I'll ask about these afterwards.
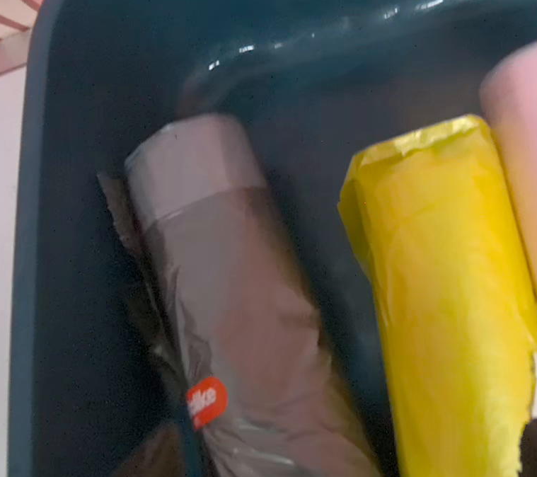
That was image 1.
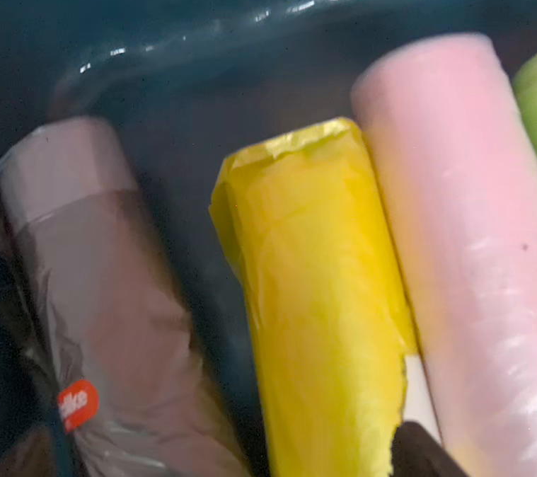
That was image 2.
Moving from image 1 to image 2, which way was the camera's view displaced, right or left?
right

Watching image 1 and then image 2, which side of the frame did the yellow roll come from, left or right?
right

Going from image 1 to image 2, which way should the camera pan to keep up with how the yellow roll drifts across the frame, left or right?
left

